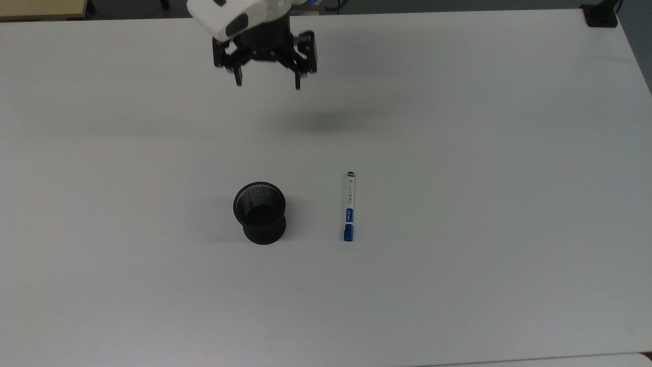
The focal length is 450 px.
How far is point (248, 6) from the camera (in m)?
0.520
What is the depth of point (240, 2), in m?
0.518
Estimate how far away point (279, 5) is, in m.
0.544
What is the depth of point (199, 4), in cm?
52.6
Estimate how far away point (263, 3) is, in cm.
52.7
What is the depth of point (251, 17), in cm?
53.6
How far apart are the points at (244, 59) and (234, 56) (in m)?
0.038
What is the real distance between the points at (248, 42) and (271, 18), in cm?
5.9
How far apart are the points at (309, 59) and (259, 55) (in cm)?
7.3
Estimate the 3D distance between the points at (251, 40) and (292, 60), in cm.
8.8
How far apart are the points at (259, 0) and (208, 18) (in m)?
0.062
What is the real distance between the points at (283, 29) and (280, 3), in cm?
5.3
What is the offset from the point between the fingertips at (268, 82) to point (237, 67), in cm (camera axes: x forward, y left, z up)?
-5.0, 4.1, 1.2
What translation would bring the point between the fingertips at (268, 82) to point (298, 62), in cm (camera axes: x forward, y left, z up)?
-4.0, -5.0, 2.2
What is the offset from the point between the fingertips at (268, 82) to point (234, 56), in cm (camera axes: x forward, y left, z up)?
-4.2, 4.6, 3.1
